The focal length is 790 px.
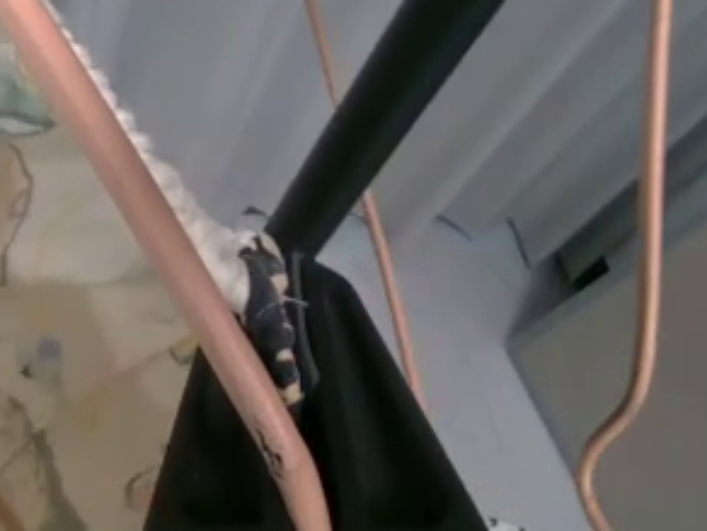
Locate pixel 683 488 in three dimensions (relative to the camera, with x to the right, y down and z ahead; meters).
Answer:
(0.509, 0.353, 1.332)

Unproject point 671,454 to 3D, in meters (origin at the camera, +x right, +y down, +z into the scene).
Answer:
(0.495, 0.303, 1.344)

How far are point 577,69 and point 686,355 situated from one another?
47.4 cm

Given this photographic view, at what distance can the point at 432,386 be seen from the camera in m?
1.443

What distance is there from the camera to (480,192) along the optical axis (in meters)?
1.571

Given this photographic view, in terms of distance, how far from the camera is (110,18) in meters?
0.913

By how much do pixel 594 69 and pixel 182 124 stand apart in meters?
0.640

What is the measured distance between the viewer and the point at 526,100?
127.2 cm

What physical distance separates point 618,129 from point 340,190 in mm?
1313

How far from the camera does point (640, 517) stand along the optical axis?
1385 mm

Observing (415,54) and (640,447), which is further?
(640,447)

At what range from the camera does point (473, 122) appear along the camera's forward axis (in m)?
1.301

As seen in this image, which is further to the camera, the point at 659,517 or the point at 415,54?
the point at 659,517

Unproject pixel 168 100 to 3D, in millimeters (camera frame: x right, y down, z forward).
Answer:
(-264, -233, 1098)

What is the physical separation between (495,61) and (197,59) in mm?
433

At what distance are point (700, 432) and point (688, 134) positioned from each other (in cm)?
52.7

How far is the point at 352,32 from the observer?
1077mm

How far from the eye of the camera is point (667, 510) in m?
1.351

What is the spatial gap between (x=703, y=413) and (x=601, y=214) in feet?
1.579

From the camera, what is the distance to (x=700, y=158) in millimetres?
1502
